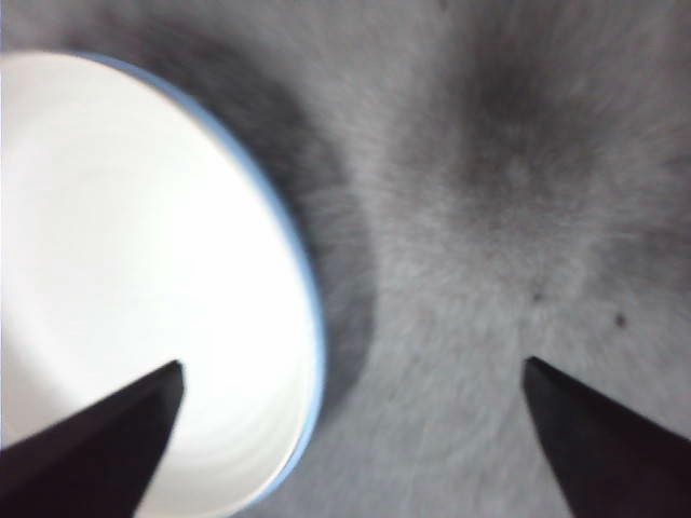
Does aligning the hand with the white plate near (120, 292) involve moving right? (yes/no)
No
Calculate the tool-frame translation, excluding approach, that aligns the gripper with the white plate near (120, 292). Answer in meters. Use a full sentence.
To line the gripper up with the white plate near (120, 292) in its own frame, it should move 0.112 m left and 0.028 m down.
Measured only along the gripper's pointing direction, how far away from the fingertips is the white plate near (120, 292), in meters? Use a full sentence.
In the pointing direction, the distance still to close between the jaws and the white plate near (120, 292) is 0.107 m.
